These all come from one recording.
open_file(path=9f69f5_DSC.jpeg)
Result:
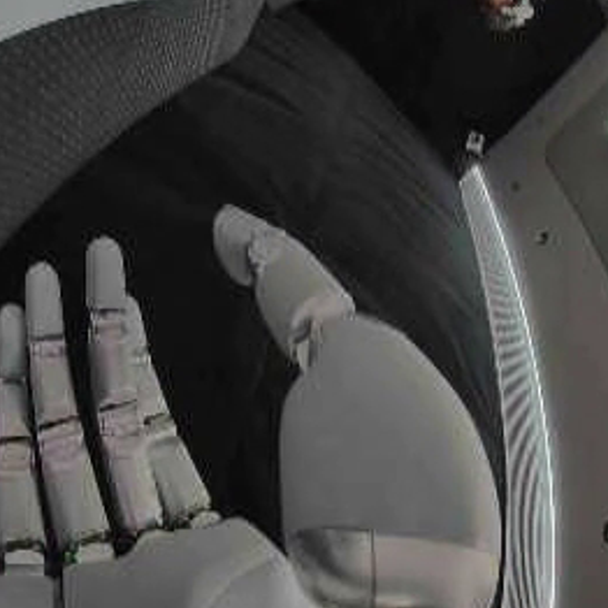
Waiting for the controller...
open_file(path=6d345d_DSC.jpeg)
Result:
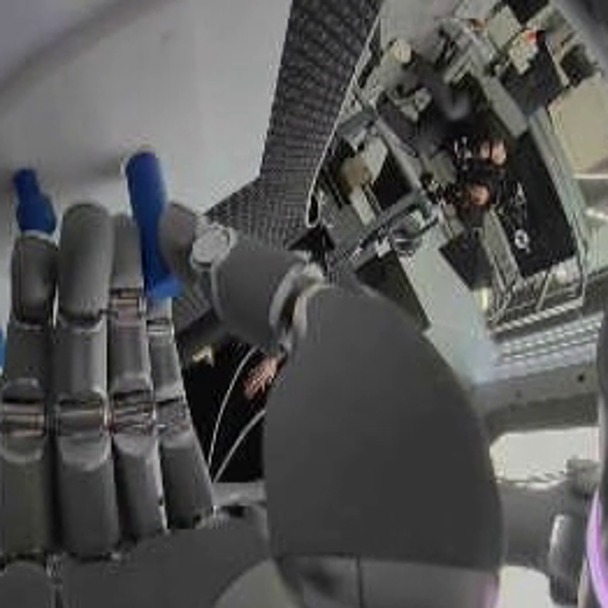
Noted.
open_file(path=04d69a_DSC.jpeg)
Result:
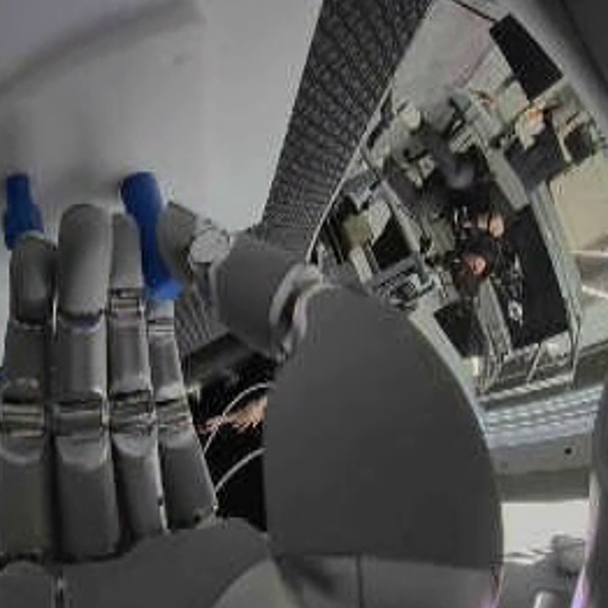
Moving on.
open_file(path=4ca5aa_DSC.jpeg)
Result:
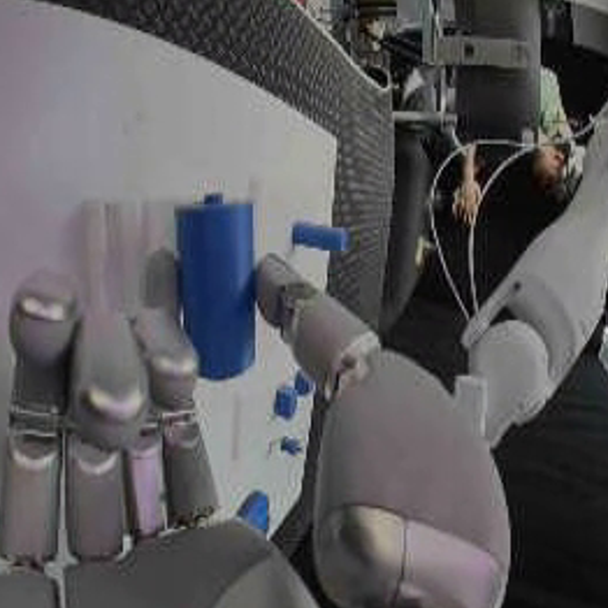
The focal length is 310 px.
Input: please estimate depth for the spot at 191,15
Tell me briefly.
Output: Estimated at 13.9 cm.
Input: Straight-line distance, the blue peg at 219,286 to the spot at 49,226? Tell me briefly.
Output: Around 7.3 cm.
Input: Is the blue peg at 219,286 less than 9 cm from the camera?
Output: No
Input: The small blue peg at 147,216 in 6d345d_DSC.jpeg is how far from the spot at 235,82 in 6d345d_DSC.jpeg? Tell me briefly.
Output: Straight line: 6.9 cm.
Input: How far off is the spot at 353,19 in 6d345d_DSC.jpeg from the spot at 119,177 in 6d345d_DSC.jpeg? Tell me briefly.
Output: Looks like 14.8 cm.
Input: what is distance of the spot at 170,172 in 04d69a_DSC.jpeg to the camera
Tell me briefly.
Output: 13.0 cm from the camera.
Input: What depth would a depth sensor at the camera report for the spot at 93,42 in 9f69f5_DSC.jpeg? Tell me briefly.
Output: Somewhere near 18.8 cm.
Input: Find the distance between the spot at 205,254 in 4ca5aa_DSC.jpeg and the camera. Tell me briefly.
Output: Roughly 12.7 cm.
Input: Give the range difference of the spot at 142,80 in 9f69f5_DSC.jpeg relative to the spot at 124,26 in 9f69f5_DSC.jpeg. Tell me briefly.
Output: The gap is 9.5 cm.
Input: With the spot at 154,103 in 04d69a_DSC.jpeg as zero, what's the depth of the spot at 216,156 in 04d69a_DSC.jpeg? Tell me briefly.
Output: Estimated 5.0 cm.
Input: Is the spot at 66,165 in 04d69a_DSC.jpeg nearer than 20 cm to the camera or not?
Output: Yes
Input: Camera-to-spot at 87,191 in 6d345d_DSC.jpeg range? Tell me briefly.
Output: I'd estimate 11.1 cm.
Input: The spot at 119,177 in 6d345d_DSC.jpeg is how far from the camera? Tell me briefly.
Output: 12.3 cm from the camera.
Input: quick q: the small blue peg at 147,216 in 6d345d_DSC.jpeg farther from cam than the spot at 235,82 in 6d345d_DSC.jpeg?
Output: No
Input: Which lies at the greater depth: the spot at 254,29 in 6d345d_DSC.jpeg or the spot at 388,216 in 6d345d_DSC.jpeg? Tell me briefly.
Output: The spot at 388,216 in 6d345d_DSC.jpeg sits farther back.
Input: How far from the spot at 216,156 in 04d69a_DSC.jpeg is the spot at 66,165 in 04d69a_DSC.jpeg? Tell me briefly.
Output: It comes to 7.4 cm.
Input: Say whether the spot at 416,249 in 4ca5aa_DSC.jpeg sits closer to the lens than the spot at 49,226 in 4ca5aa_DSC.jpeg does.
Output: No
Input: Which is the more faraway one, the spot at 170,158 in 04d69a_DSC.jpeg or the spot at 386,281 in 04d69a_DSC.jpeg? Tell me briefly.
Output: The spot at 386,281 in 04d69a_DSC.jpeg lies farther out.
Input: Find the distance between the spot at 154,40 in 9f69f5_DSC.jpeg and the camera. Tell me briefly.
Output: Approximately 28.2 cm.
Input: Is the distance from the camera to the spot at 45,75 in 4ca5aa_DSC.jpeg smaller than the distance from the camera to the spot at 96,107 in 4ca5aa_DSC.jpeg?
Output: Yes
